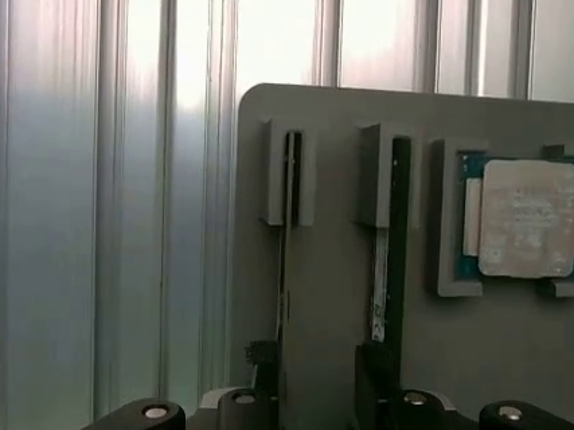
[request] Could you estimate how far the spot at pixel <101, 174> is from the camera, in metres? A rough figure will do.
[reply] about 0.19 m
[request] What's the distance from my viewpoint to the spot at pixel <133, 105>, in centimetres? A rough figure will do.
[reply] about 19 cm
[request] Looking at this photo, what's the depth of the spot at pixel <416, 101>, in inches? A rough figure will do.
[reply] about 8 in
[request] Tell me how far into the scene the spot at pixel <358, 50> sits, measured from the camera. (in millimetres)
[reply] about 202 mm
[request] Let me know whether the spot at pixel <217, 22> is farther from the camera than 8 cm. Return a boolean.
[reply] true
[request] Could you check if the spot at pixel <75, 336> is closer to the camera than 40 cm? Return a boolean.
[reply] true
